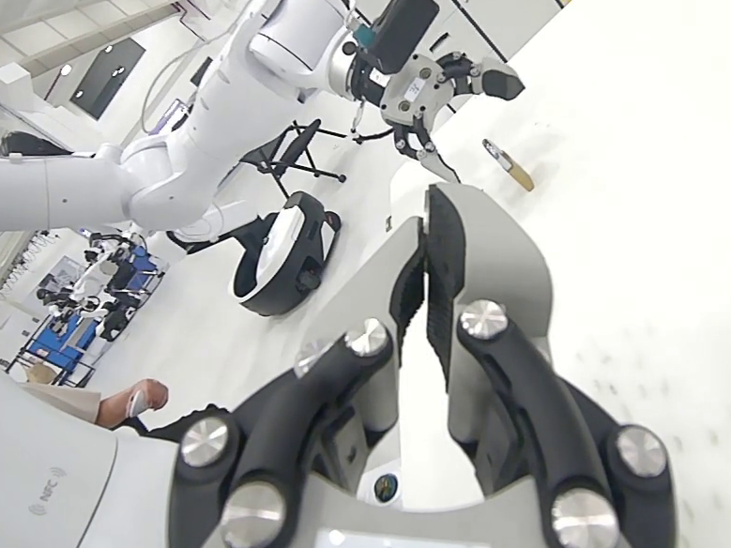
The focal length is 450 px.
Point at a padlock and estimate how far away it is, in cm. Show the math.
Position in the image: (512, 169)
Edges: (485, 140), (533, 188)
Apparent size = sqrt((533 - 485)^2 + (188 - 140)^2) = 68 px
Actual size ≈ 6.8 cm
Distance from the camera = focal length * actual size / apparent size = 450 * 6.8 / 68 = 45.0 cm
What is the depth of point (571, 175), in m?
0.410
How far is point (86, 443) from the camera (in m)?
0.401
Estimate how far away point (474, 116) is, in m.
0.649
